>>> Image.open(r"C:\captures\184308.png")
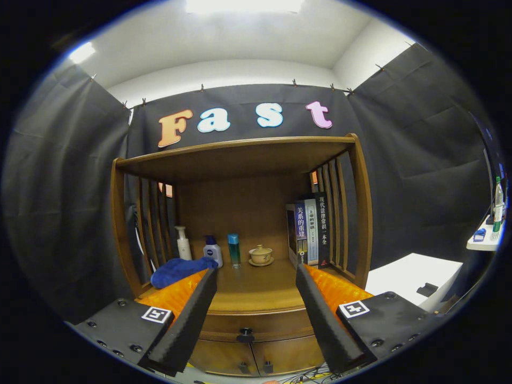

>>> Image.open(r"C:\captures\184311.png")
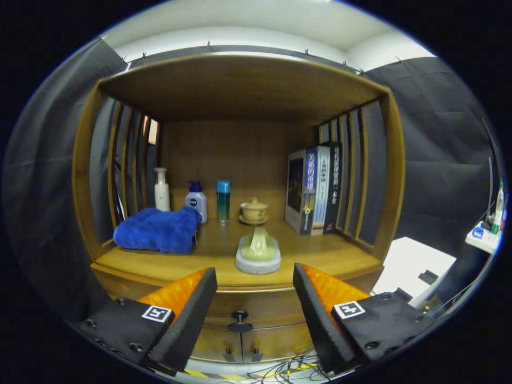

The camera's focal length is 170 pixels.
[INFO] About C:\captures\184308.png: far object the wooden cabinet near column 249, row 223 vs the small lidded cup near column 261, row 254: The wooden cabinet.
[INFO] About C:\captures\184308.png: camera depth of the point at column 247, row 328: 243 millimeters.
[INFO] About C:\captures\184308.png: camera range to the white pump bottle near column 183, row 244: 510 millimeters.
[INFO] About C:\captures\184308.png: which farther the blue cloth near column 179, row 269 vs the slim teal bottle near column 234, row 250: The slim teal bottle.
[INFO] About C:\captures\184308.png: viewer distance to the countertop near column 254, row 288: 368 millimeters.
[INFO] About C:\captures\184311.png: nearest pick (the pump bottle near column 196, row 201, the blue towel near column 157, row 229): The blue towel.
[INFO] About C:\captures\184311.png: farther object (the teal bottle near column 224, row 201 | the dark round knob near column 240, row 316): The teal bottle.
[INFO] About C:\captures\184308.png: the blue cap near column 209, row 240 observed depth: 525 millimeters.
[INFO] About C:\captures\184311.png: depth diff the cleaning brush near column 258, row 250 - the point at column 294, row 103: -106 millimeters.
